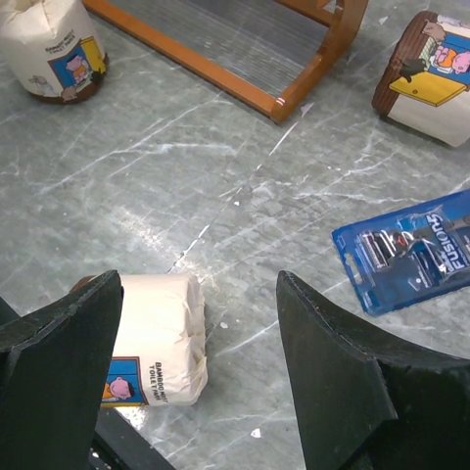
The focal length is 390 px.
Query: Suppose I mirror this picture across its vertical axis. Would the blue packet at <406, 257> then appear on the right or left?
Result: left
Query: Sorting the end cream-and-brown-wrapped roll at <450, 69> and the blue packet at <406, 257> by pixel row counted from the top, smallest first, which ends up first in the list: the end cream-and-brown-wrapped roll or the blue packet at <406, 257>?
Result: the end cream-and-brown-wrapped roll
Query: If fog creeps into the image from the bottom edge, which of the blue packet at <406, 257> or the end cream-and-brown-wrapped roll is swallowed first?
Result: the blue packet
